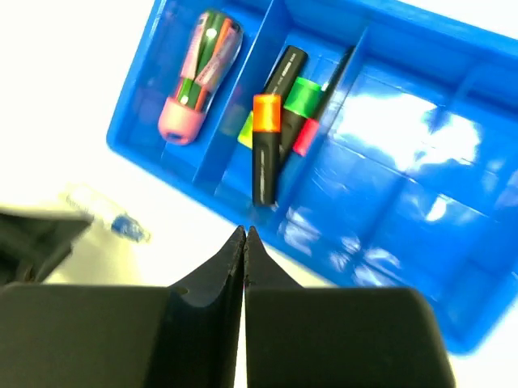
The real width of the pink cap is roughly four centimetres.
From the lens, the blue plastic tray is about twenty-nine centimetres away.
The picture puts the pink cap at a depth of thirty-two centimetres.
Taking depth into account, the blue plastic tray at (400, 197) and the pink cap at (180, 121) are twenty-two centimetres apart.
